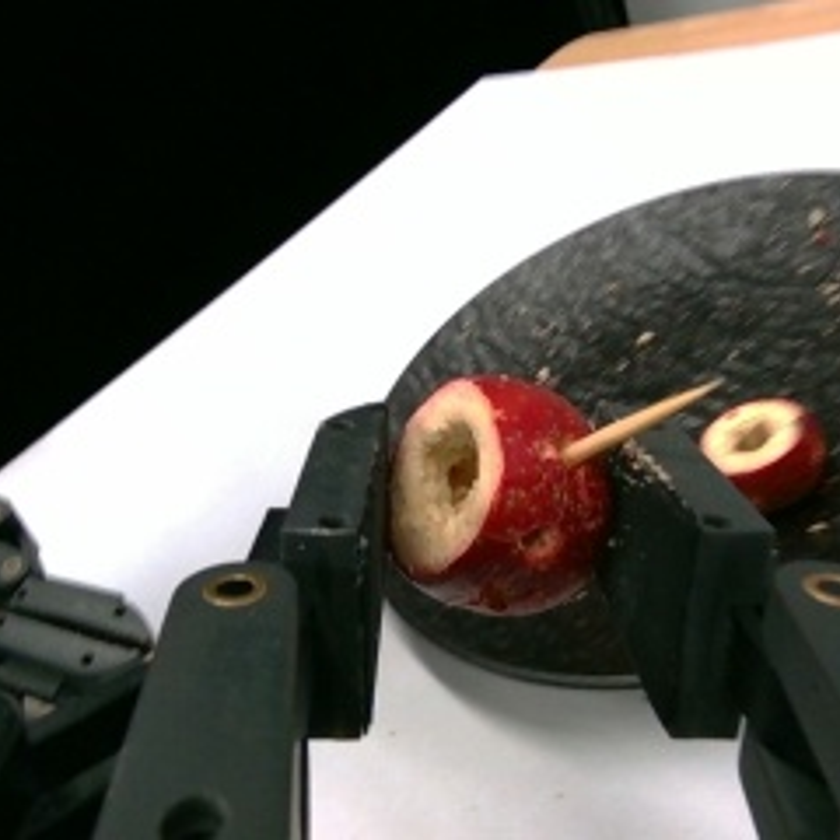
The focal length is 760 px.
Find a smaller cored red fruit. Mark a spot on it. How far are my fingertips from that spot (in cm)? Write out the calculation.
Where the fingertips would meet: at (496, 464), depth ≈ 11.2 cm
Smaller cored red fruit: at (764, 446), depth ≈ 18.5 cm
Forward = object depth - fingertip depth = 18.5 - 11.2 = 7.3 cm
Right of the fingertips ≈ 7.1 cm
Down from the fingertips ≈ 0.0 cm
Total distance = sqrt(forward^2 + right^2 + down^2) = sqrt(7.3^2 + 7.1^2 + 0.0^2) = 10.2 cm
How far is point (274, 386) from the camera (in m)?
0.422
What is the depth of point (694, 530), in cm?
7.3
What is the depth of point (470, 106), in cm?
60.9
